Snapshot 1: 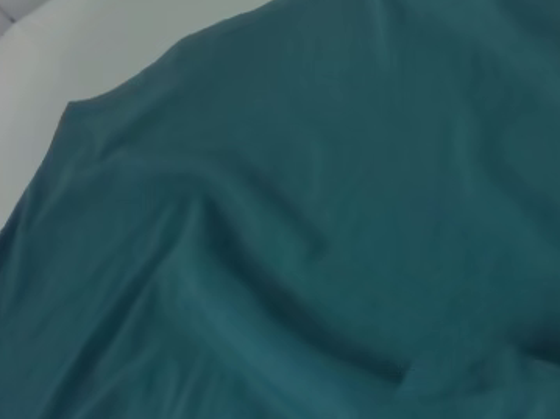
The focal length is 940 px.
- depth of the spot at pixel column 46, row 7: 45 inches
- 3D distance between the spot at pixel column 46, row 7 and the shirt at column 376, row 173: 32 inches
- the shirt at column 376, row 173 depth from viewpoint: 17 inches
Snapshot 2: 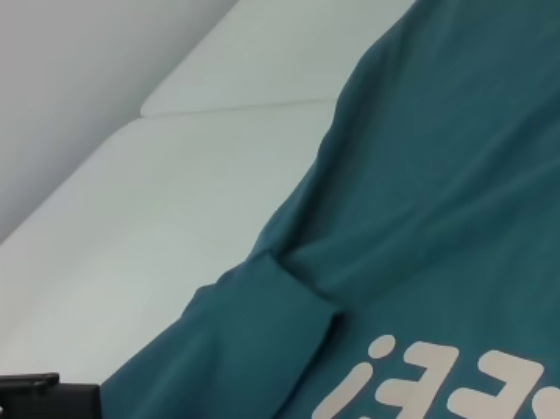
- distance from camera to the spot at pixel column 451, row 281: 17 inches
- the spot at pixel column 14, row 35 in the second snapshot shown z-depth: 34 inches
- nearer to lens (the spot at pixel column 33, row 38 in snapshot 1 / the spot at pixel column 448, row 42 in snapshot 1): The spot at pixel column 448, row 42 in snapshot 1
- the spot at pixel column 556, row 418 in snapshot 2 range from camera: 13 inches
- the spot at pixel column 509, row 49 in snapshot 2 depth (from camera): 22 inches
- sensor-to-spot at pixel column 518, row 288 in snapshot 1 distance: 13 inches
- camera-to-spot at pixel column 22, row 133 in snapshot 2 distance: 35 inches
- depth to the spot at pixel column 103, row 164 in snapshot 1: 26 inches
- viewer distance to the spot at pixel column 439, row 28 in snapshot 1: 19 inches
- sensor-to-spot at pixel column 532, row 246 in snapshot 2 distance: 16 inches
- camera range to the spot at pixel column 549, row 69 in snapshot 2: 20 inches
